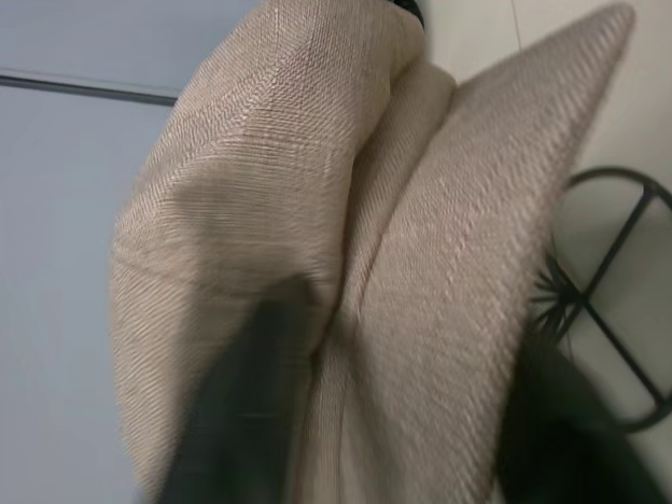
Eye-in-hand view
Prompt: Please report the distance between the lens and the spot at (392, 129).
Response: 106 mm

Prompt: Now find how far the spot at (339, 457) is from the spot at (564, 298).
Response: 190 mm

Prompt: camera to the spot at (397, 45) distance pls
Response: 109 mm

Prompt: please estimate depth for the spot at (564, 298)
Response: 239 mm

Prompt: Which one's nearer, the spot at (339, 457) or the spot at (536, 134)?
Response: the spot at (536, 134)

